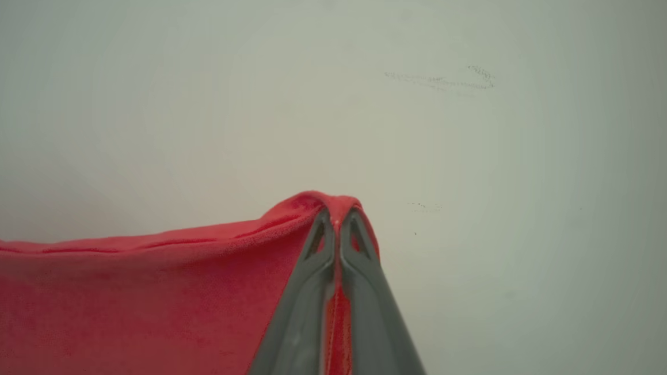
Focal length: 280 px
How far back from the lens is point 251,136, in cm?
27.9 centimeters
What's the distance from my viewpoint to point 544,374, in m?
0.233 meters
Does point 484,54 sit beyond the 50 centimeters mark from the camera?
No
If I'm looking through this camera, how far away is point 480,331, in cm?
24.2 centimeters
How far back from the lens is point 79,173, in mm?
310 millimeters
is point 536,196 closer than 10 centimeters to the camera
No
